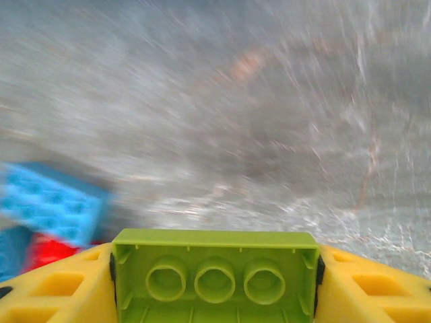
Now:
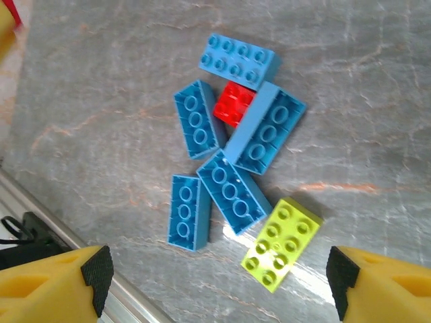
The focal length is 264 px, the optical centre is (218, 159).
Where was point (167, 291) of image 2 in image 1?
out of view
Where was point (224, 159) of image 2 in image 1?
out of view
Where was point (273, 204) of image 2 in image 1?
out of view
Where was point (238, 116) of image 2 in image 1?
hidden
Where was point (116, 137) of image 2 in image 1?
out of view
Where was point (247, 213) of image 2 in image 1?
out of view
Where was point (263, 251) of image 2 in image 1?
out of view
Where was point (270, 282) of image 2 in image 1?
out of view
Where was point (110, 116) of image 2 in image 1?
out of view
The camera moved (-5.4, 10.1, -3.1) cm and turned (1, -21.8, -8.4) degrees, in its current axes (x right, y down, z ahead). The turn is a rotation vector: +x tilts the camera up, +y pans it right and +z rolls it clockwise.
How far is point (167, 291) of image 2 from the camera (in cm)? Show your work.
In image 1: out of view, so can't triangulate
Depth ~ 27.0 cm
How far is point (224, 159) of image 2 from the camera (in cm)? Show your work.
In image 1: out of view, so can't triangulate
Depth ~ 22.4 cm
